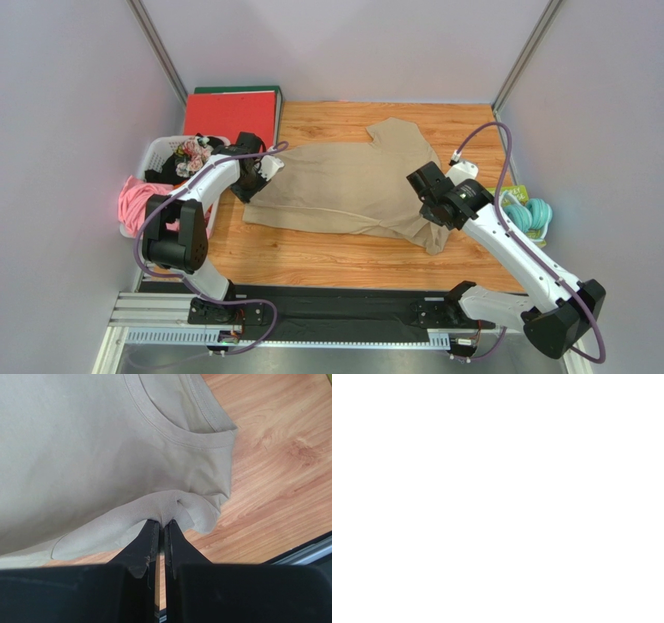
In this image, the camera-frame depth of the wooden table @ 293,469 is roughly 302 mm.
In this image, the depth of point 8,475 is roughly 299 mm.
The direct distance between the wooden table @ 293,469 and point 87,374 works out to 273 mm.
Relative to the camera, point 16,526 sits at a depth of 314 mm.
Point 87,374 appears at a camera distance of 275 mm.
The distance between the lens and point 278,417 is 289 mm.
